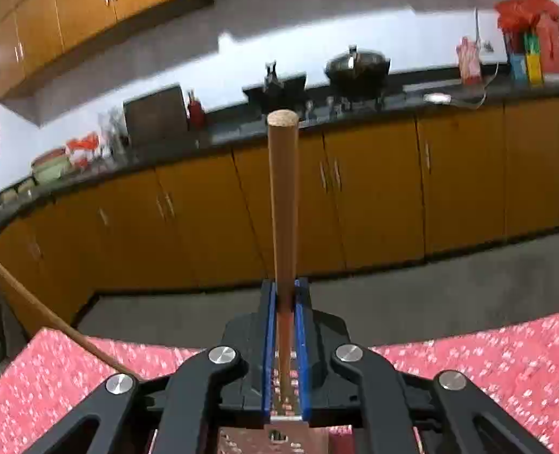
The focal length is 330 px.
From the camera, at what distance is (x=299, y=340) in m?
0.089

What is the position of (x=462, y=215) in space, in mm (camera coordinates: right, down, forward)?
(810, -43, 1323)

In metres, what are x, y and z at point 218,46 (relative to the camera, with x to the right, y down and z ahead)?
(-0.348, -0.999, 1.645)

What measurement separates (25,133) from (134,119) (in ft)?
3.378

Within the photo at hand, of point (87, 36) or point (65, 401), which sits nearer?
point (65, 401)

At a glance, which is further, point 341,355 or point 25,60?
point 25,60

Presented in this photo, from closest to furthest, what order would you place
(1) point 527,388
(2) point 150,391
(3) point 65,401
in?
1. (2) point 150,391
2. (1) point 527,388
3. (3) point 65,401

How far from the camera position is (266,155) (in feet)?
4.324

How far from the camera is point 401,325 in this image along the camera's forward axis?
121.5 cm

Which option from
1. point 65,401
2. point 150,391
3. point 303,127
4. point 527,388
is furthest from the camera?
point 303,127

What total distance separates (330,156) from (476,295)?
85.4 cm

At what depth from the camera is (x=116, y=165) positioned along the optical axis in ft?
5.054

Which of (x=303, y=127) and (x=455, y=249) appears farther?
(x=455, y=249)

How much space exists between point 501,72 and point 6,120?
3.246 m

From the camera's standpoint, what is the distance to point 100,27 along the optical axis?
131.5 centimetres

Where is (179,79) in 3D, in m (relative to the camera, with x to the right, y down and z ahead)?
(-0.588, -0.856, 1.752)

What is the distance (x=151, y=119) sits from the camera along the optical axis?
1819 mm

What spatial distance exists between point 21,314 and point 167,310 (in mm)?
809

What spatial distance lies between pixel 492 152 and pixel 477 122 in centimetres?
15.4

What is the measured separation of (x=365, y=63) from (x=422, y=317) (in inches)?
42.61

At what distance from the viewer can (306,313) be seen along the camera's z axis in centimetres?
9.9

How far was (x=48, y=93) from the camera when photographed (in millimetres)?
1891

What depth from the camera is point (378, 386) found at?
0.068m
